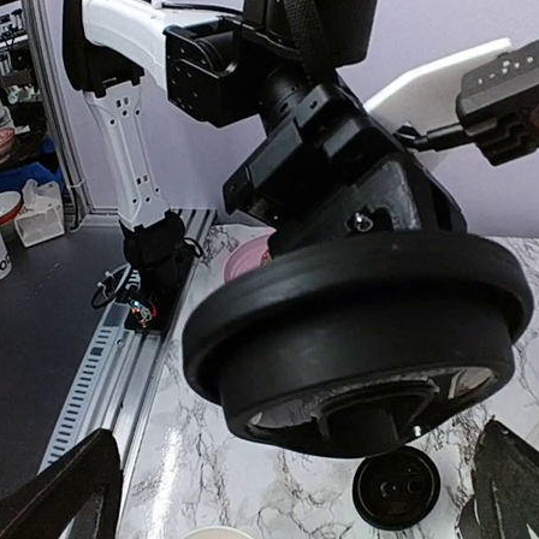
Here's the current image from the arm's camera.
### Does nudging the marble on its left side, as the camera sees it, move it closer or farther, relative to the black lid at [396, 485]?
Closer

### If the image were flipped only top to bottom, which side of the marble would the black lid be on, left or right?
Right

